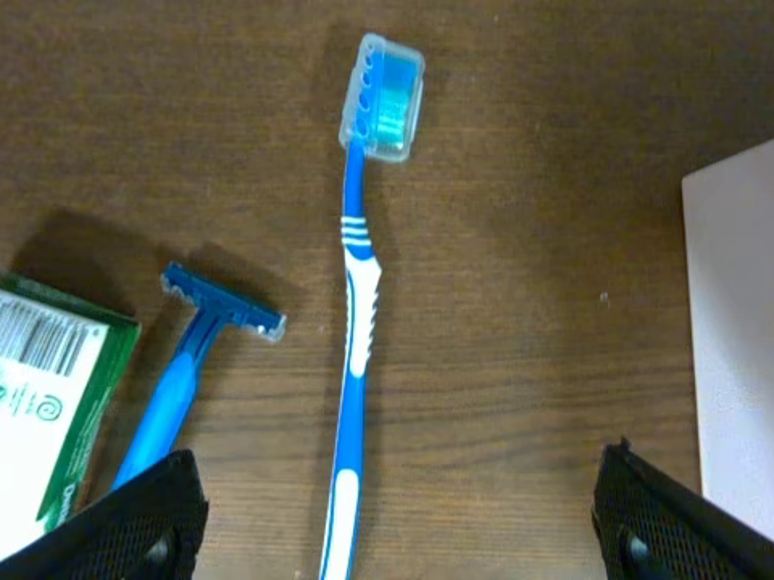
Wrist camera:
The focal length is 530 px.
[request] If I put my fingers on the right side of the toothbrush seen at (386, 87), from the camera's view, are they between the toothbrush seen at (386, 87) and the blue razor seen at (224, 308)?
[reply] no
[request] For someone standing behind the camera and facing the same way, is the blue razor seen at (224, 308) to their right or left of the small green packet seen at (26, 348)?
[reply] right
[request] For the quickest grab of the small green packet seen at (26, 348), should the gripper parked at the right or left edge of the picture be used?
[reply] left
